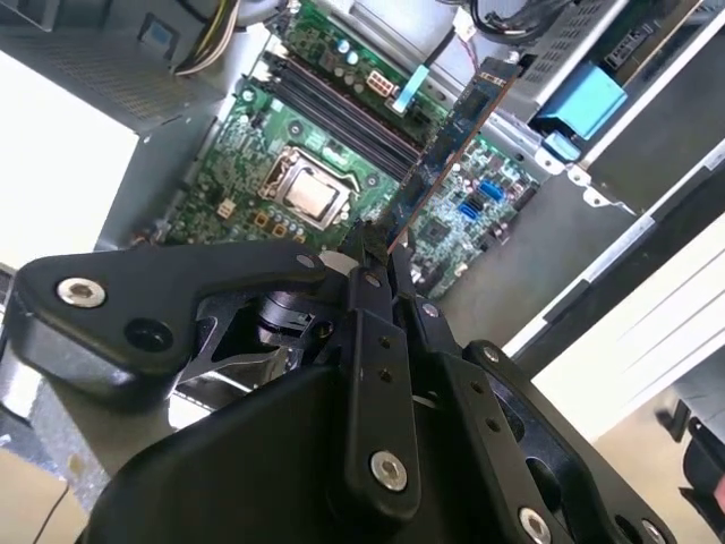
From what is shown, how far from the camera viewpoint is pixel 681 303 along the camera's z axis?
1.502 feet

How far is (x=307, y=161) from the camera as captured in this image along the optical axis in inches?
14.46

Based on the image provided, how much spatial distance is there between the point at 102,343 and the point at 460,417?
0.196 feet

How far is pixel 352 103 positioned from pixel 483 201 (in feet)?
0.449

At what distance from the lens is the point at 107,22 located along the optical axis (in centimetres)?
33.3

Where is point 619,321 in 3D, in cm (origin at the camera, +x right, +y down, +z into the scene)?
(27.1, 5.3, 46.8)

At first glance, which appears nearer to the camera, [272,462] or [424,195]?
[272,462]

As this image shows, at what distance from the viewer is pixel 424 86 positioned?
0.350m

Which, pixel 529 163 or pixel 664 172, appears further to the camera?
pixel 529 163

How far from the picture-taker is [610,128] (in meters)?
0.219

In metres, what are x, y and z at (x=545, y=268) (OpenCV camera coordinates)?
(0.130, -0.002, 0.316)

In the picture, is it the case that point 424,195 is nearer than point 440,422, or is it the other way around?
point 440,422

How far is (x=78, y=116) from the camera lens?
22.0 cm

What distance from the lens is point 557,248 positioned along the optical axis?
31.5 cm

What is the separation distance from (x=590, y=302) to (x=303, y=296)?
0.200m

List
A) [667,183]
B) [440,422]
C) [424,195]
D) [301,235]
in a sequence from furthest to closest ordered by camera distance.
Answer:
[301,235], [667,183], [424,195], [440,422]

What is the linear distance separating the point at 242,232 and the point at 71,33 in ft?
0.612

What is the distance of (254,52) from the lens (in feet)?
1.118

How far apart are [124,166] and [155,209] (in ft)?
0.412

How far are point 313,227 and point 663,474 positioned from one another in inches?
84.51

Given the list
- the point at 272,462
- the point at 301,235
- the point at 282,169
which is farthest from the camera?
the point at 301,235

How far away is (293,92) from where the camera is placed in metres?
0.340

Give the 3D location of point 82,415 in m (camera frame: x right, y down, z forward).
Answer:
(-0.039, 0.020, 0.062)
